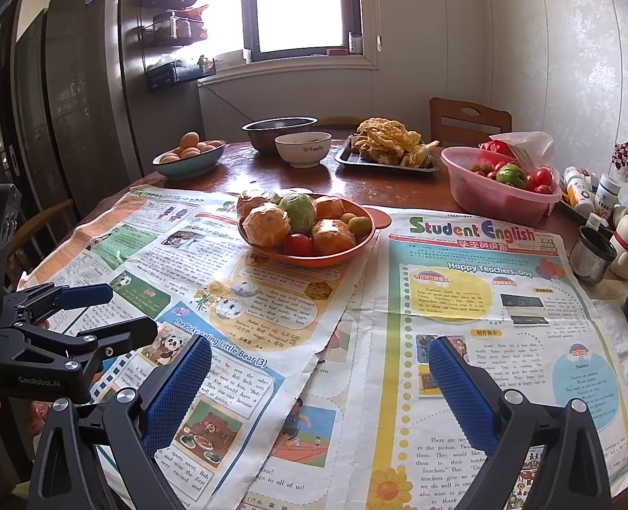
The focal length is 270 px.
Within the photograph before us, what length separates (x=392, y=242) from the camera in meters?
0.299

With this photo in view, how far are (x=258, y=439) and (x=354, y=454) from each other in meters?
0.059

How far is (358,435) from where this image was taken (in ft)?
0.453

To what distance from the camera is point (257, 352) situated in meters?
0.193

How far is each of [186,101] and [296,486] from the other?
140.6cm

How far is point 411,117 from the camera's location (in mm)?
1181

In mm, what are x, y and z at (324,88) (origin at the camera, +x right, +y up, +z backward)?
(47, 818, -1154)

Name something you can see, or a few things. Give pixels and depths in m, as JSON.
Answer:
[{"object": "wrapped green fruit", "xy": [297, 212], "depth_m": 0.274}, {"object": "red tomato", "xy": [301, 244], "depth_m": 0.257}, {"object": "orange plate", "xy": [358, 249], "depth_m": 0.252}]

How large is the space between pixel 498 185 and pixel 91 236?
0.623 meters

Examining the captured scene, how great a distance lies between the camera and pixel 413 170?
17.89 inches

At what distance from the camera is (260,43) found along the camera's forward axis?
3.592 ft

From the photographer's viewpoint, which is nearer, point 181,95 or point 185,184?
point 185,184

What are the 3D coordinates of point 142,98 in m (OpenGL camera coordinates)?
(-0.656, 0.602, -0.755)

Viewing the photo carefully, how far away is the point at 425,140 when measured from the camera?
1.232m

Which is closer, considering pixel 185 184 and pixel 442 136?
pixel 185 184

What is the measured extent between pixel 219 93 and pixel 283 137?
0.965m

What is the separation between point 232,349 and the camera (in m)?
0.196
